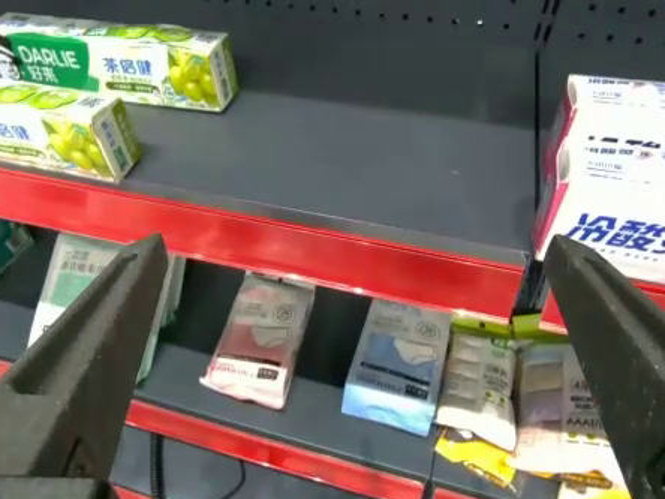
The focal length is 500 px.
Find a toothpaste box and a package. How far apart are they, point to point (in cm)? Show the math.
Toothpaste box: at (393, 387), depth ~ 64.6 cm
Package: at (156, 65), depth ~ 39.4 cm
Difference across the image ~ 39.0 cm
Depth difference = 64.6 - 39.4 = 25.2 cm
Distance = sqrt(difference across the image**2 + depth difference**2) = sqrt(39.0**2 + 25.2**2) = 46.4 cm
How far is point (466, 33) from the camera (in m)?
0.495
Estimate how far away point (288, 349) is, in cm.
68.6
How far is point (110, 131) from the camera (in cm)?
32.8
